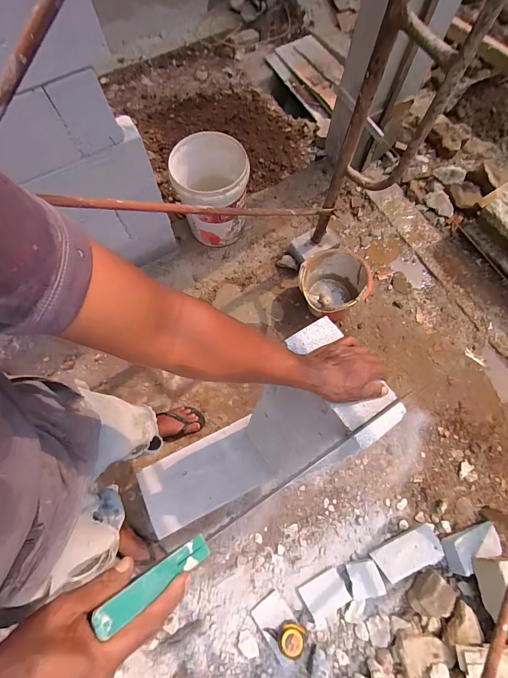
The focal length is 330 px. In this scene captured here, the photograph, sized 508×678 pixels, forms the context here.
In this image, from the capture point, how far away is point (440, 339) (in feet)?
4.99

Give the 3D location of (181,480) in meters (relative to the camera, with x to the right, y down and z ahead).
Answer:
(-0.228, 0.444, 1.036)

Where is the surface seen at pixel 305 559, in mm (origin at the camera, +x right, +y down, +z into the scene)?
(175, 749, 1128)

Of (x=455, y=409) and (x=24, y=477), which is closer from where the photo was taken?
(x=24, y=477)

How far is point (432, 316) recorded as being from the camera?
61.86 inches

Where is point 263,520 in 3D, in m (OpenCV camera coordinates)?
(0.033, 0.661, 1.207)

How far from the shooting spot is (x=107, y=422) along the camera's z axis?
1.965ft

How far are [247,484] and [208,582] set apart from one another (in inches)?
16.92

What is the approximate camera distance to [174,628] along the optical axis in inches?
42.26

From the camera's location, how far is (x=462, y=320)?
157.1cm

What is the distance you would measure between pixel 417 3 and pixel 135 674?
2.30m

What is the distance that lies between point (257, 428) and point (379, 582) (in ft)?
2.14

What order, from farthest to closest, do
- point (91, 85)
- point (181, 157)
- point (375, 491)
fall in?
point (181, 157), point (375, 491), point (91, 85)

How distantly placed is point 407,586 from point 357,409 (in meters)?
0.99

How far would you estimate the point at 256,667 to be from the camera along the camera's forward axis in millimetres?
998

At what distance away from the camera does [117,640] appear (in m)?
0.25

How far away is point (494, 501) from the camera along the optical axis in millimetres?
1241

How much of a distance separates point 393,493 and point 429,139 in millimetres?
1886

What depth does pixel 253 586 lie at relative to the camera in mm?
1094

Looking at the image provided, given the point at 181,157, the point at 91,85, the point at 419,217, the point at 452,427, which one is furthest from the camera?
the point at 419,217

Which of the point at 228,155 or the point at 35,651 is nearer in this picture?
the point at 35,651

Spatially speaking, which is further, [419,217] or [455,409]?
[419,217]

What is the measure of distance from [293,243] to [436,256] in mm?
739
